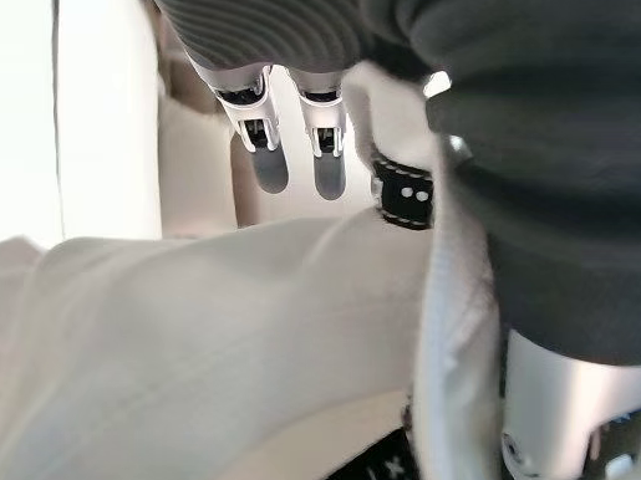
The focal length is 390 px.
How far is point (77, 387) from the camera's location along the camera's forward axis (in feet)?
0.40

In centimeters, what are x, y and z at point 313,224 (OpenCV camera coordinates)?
(-0.2, -0.5, 13.5)

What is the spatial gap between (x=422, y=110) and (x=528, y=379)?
56 millimetres

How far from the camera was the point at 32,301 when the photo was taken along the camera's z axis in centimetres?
14.0

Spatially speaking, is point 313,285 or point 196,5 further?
point 313,285

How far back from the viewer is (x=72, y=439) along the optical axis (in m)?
0.12

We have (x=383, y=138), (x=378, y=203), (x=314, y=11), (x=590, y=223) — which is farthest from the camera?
(x=378, y=203)

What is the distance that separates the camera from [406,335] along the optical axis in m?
0.11

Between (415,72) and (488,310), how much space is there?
4.7 centimetres

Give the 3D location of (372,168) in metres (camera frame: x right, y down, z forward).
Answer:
(0.017, -0.023, 0.126)

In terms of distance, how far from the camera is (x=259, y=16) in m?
0.07

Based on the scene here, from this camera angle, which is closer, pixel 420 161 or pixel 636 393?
pixel 636 393

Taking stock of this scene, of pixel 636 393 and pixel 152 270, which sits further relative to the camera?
pixel 152 270

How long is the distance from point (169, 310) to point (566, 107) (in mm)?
118

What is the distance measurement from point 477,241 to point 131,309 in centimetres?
10.9

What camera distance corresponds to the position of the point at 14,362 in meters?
0.13

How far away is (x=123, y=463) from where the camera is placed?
112mm

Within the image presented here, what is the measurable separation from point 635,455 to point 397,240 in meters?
0.08

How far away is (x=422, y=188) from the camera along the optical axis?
0.393 feet

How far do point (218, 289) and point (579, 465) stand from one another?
0.10 m

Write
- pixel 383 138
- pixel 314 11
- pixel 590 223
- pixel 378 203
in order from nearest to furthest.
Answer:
pixel 590 223 < pixel 314 11 < pixel 383 138 < pixel 378 203

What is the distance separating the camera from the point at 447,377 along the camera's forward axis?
0.07 metres

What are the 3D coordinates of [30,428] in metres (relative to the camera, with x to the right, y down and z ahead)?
(-0.085, 0.056, 0.117)
